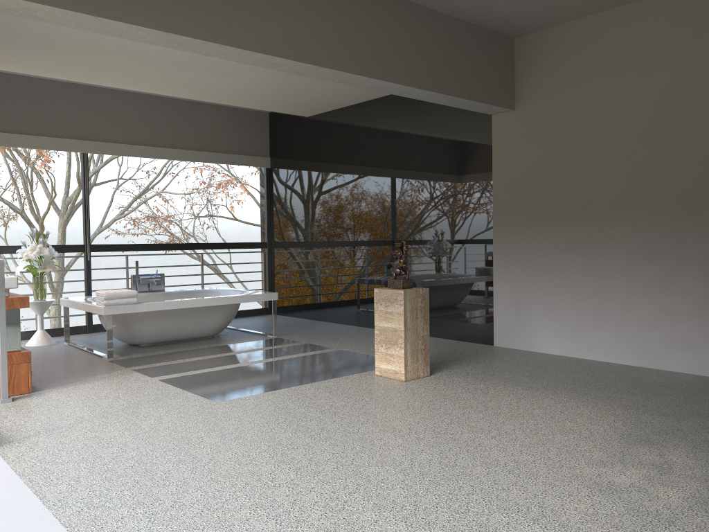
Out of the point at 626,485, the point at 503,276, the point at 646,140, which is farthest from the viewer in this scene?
the point at 503,276

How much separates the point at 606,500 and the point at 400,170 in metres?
5.03

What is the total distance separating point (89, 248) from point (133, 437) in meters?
4.63

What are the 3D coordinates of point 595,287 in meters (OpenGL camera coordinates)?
(2.10, -0.24, -5.37)

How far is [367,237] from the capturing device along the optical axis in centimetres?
756

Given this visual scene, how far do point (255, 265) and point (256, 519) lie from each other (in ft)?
29.0

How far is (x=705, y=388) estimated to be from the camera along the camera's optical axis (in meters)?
4.34

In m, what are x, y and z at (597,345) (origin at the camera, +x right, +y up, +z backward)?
(2.13, -0.75, -5.36)

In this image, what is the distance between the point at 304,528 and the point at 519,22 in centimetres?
475

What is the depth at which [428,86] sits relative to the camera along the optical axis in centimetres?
510

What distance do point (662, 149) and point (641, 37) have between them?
94cm

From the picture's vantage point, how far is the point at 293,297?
877 cm

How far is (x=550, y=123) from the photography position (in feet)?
18.5

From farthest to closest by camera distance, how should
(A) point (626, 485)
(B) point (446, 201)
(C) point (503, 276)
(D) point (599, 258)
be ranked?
1. (B) point (446, 201)
2. (C) point (503, 276)
3. (D) point (599, 258)
4. (A) point (626, 485)

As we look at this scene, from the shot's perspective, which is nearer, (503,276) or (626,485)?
(626,485)

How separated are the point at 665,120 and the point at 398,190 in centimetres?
300

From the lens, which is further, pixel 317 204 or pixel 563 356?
pixel 317 204

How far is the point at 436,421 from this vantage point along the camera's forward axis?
11.9ft

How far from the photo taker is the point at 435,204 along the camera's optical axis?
6.71 meters

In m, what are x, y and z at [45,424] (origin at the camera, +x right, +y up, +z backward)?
(-1.86, -0.99, -3.70)

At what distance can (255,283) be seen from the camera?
36.3ft

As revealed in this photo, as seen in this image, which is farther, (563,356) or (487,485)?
(563,356)

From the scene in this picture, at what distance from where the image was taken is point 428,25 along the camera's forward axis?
5.09 metres
